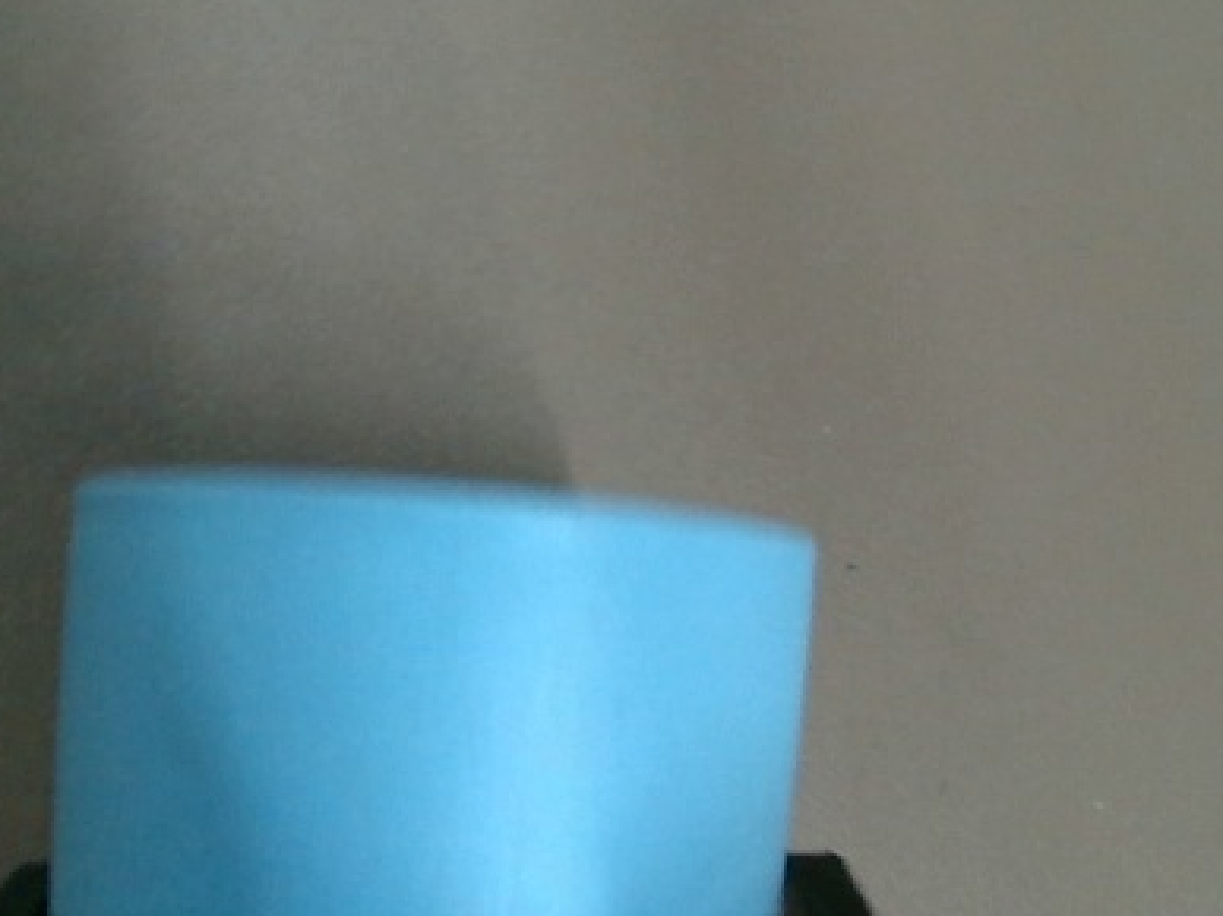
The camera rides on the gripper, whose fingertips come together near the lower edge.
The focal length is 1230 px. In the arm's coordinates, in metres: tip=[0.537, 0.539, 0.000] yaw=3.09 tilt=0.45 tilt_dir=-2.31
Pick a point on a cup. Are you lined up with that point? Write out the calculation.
Cup: pixel (421, 803)
Where the gripper would land: (436, 892)
Offset right in the image ≈ -0.016 m
Offset up in the image ≈ 0.015 m
Image right, in the arm's axes = (cos(yaw), sin(yaw)) = (cos(3.09), sin(3.09)) = (-0.999, 0.052)
Image up, in the arm's axes = (-sin(yaw), cos(yaw)) = (-0.052, -0.999)
Move = offset right × image right + offset up × image up = -0.016 × (-0.999, 0.052) + 0.015 × (-0.052, -0.999) = (0.015, -0.016) m
Target = tip + move = (0.537, 0.539) + (0.015, -0.016) = (0.552, 0.523) m
Distance to move = √(0.015² + (-0.016)²) = 0.022 m
Lined up (within 0.02 m)? 0.022 ≥ 0.02, so no
